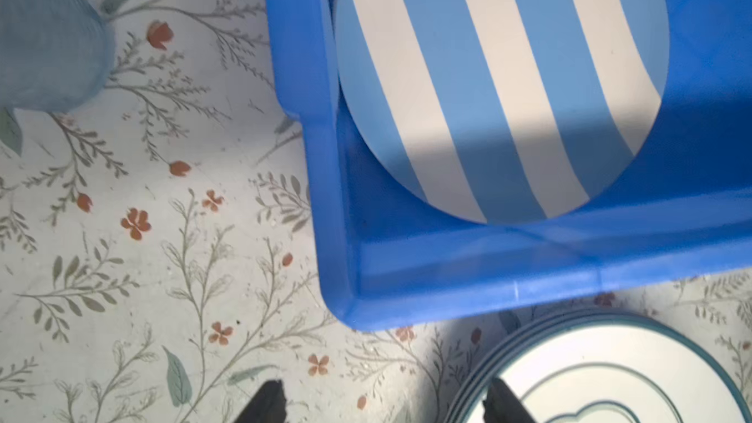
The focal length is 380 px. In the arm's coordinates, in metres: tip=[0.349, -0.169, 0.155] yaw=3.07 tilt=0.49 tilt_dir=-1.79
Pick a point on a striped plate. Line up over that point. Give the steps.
Striped plate: at (500, 21)
Spot straight below the gripper: (367, 338)
Error right in the picture ~ 0.086 m
Error up in the picture ~ 0.149 m
Picture right, in the arm's axes = (cos(yaw), sin(yaw)) = (cos(3.07), sin(3.07)) = (-0.997, 0.072)
Picture up, in the arm's axes = (-sin(yaw), cos(yaw)) = (-0.072, -0.997)
Move = error right * picture right + error up * picture up = 0.086 * (-0.997, 0.072) + 0.149 * (-0.072, -0.997) = (-0.096, -0.142) m
Goal = tip + move = (0.349, -0.169) + (-0.096, -0.142) = (0.253, -0.311) m
Distance to move = sqrt((-0.096)**2 + (-0.142)**2) = 0.171 m
Lined up already (within 0.02 m)? 0.171 >= 0.02, so no
